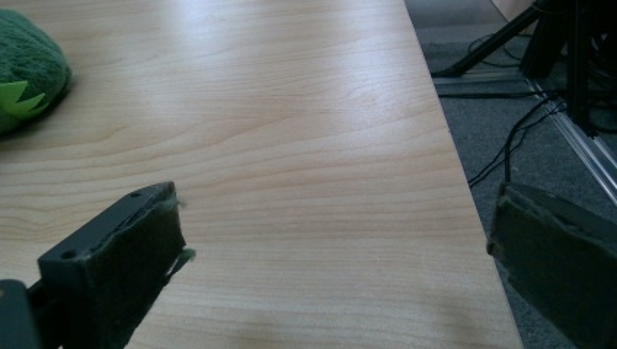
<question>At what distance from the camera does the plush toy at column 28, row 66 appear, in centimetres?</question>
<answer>Somewhere near 20.3 centimetres.</answer>
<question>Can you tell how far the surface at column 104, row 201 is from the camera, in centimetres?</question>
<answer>Depth: 16.4 centimetres.</answer>
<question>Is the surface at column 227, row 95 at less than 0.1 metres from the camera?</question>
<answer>Nope.</answer>
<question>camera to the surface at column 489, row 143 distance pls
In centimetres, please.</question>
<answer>117.7 centimetres, roughly.</answer>
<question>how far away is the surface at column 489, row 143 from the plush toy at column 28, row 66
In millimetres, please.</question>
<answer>The distance is about 1300 millimetres.</answer>
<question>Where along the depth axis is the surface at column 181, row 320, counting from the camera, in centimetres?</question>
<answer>Maybe 11.8 centimetres.</answer>
